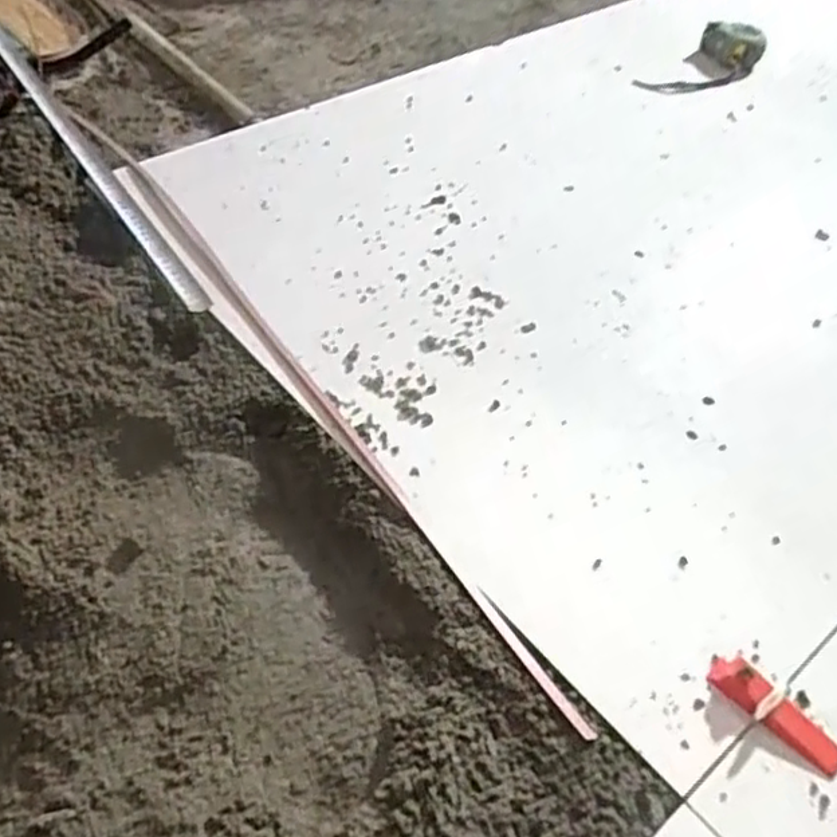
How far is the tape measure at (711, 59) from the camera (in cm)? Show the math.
Edges: (656, 94), (749, 24)
Actual size ~ 16.2 cm
Apparent size = sqrt((749 - 656)**2 + (94 - 24)**2) = 116 px
Focal length ~ 840 px
Distance = focal length * actual size / apparent size = 840 * 16.2 / 116 = 117.3 cm
